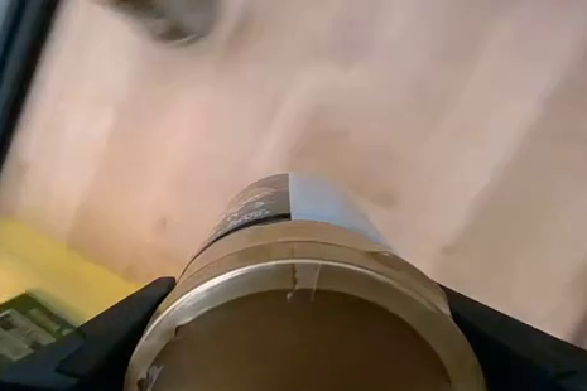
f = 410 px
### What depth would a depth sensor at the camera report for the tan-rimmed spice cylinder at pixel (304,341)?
The depth is 0.064m.

